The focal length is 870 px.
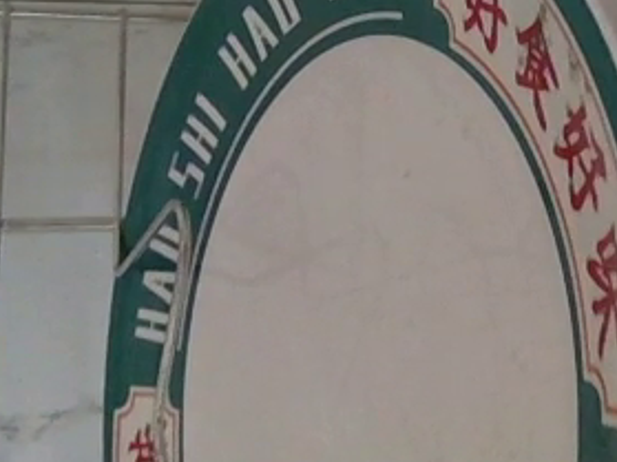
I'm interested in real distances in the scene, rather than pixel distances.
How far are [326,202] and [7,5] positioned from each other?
151 mm

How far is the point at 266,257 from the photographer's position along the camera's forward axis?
17.6cm

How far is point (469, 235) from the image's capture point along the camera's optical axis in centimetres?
12.0

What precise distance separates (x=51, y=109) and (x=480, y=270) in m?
0.179

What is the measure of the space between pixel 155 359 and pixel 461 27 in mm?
126

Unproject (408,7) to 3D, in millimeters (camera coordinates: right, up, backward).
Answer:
(15, 34, -132)

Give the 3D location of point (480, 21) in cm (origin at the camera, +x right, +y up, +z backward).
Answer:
(2.3, 2.8, -11.4)

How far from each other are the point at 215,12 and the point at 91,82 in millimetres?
88

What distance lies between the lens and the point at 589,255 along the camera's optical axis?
0.093 m

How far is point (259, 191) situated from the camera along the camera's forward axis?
17.9 cm

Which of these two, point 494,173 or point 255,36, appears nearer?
point 494,173

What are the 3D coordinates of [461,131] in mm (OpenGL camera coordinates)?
(22, 14, -123)

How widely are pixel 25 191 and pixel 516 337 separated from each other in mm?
184

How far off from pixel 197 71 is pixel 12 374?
0.103m

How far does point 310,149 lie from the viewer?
16.3 cm

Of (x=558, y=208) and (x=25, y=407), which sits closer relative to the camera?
(x=558, y=208)

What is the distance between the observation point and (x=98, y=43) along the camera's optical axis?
26.7 cm

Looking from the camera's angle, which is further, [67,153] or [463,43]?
[67,153]

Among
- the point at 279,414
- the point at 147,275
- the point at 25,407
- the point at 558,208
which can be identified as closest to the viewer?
the point at 558,208

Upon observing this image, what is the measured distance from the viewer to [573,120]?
9.6 cm

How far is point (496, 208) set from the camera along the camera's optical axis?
11.5 cm

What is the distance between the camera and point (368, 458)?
0.142 meters

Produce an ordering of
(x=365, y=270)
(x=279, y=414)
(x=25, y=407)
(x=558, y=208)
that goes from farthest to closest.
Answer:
(x=25, y=407) → (x=279, y=414) → (x=365, y=270) → (x=558, y=208)
